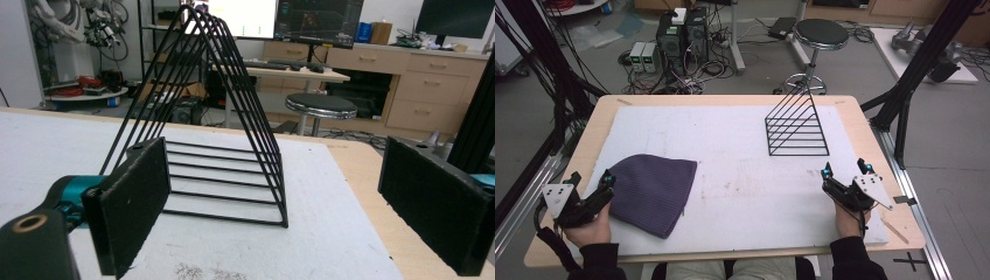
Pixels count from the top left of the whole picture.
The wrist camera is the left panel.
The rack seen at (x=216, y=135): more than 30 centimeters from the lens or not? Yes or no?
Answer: yes
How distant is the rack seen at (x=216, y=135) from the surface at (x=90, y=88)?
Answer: approx. 271.6 centimeters
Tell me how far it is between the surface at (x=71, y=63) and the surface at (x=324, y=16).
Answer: approx. 242.5 centimeters
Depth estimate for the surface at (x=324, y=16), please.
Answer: approx. 167.5 centimeters
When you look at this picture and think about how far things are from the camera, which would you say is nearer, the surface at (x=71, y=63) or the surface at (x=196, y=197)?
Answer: the surface at (x=196, y=197)
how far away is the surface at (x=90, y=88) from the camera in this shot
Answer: approx. 259.8 centimeters
